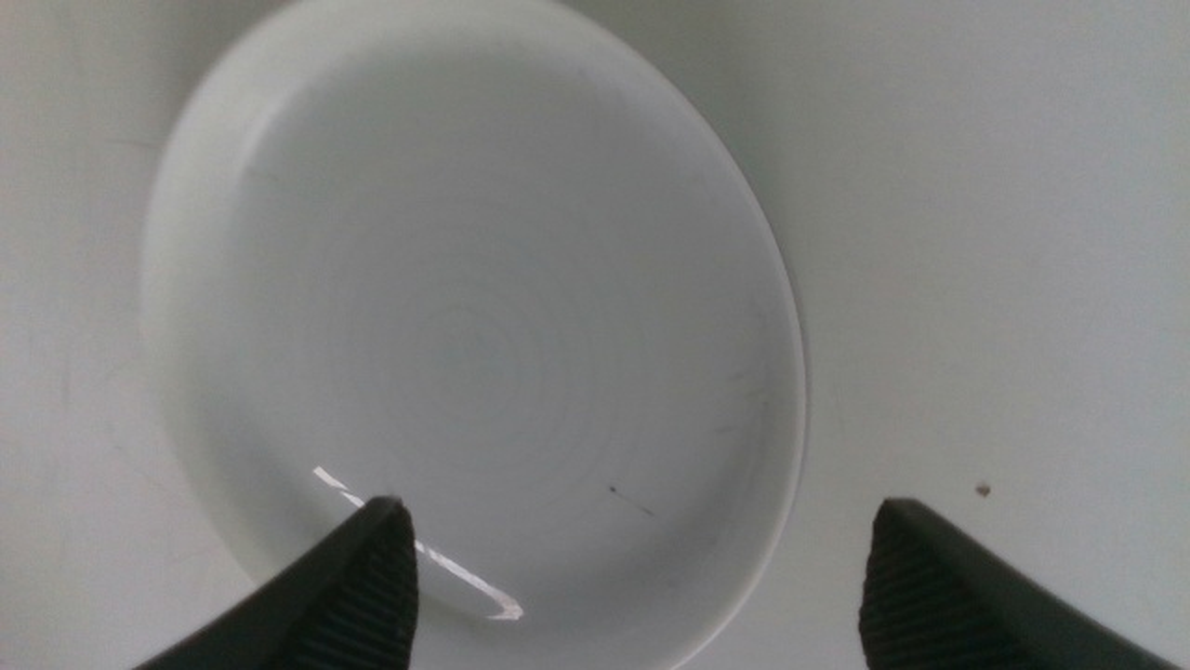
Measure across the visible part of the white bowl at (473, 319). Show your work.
Actual span ≈ 16.0 cm
Opposite edges: (147, 335), (798, 335)
Span in the image = 798 - 147 = 651 px
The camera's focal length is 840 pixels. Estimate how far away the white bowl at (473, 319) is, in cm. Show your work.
Distance from the camera = focal length × actual span / span in the image = 840 × 16.0 / 651 = 20.6 cm
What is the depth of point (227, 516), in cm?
22.6
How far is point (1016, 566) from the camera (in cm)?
17.7
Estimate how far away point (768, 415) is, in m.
0.180
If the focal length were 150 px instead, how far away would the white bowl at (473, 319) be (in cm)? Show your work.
Distance from the camera = focal length × actual span / span in the image = 150 × 16.0 / 651 = 3.7 cm
